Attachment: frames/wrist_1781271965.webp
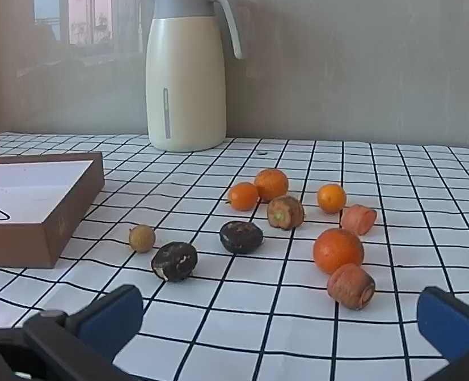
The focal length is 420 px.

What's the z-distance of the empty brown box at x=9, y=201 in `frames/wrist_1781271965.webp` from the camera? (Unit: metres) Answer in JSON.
{"result_m": 0.509}

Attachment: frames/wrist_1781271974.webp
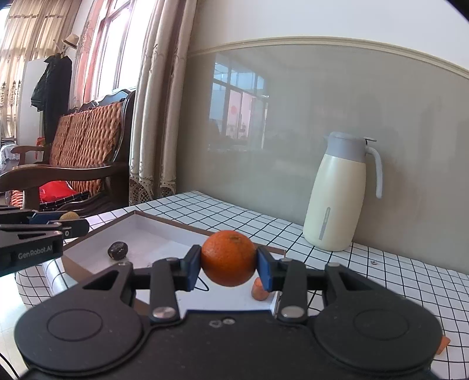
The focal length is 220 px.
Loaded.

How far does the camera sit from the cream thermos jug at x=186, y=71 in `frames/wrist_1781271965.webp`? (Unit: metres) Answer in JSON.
{"result_m": 0.641}

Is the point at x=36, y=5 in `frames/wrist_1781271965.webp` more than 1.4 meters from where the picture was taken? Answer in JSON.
{"result": false}

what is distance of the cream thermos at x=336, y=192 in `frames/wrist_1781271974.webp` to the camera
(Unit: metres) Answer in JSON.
{"result_m": 0.441}

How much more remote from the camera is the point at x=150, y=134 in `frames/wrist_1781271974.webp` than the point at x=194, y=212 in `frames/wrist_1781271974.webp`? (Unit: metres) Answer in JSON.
{"result_m": 0.122}

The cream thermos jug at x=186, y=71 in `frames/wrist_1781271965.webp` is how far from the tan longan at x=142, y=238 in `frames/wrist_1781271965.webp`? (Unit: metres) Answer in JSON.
{"result_m": 0.341}

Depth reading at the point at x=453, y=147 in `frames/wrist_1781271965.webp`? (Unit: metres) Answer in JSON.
{"result_m": 0.674}

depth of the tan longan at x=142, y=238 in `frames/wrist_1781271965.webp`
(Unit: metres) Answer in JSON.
{"result_m": 0.390}

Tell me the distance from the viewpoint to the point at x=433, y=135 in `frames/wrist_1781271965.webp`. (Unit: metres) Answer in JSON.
{"result_m": 0.691}

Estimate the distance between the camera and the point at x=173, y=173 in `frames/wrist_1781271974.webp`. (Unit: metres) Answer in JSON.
{"result_m": 0.822}

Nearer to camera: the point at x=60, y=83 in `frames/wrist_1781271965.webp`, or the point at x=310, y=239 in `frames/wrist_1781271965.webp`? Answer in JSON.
{"result": "point at x=310, y=239 in `frames/wrist_1781271965.webp`"}

